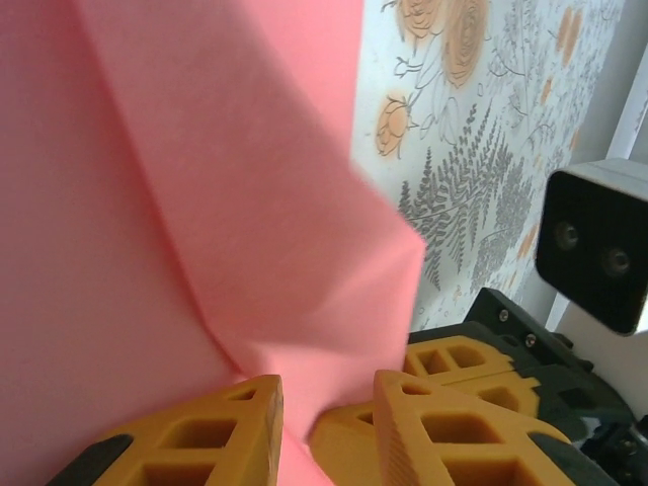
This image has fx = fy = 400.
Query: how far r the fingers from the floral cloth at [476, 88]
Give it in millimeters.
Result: 145 millimeters.
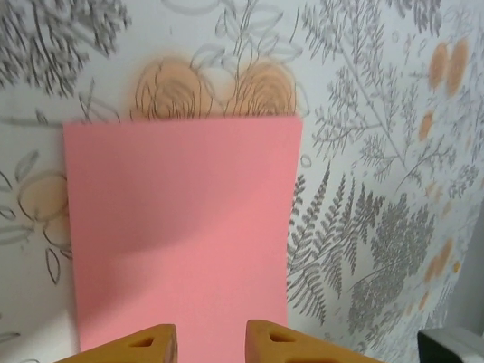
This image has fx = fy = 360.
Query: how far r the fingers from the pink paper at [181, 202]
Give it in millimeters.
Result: 42 millimeters.
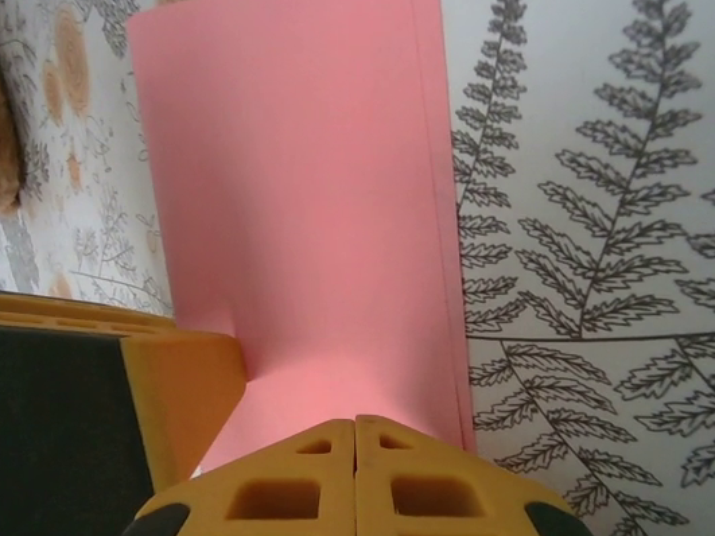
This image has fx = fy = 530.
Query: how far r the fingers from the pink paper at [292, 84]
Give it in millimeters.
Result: 69 millimeters.
